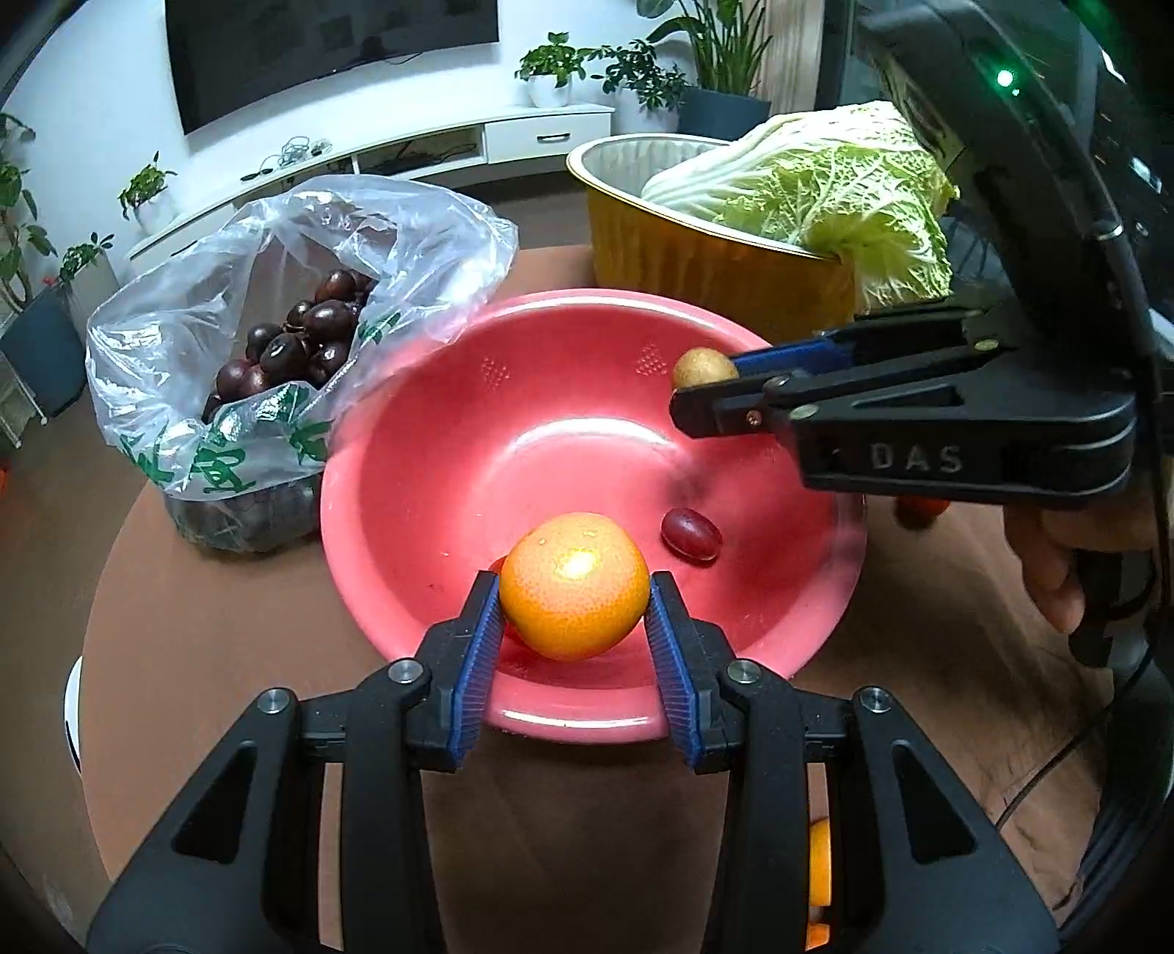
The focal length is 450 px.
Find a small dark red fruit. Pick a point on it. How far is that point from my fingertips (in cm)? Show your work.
Where the fingertips would meet: at (572, 589), depth: about 13.1 cm
Small dark red fruit: at (690, 534), depth: about 18.2 cm
Ahead = object depth - fingertip depth = 18.2 - 13.1 = 5.1 cm
Right of the fingertips: about 4.9 cm
Down from the fingertips: about -0.9 cm
Total distance = sqrt(ahead^2 + right^2 + down^2) = sqrt(5.1^2 + 4.9^2 + (-0.9)^2) = 7.1 cm
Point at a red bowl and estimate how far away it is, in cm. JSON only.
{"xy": [540, 415], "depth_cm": 22.6}
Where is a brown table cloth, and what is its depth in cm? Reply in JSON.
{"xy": [564, 849], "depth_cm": 11.6}
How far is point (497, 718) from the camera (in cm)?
9.8
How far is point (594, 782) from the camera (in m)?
0.132
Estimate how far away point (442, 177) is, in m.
1.593
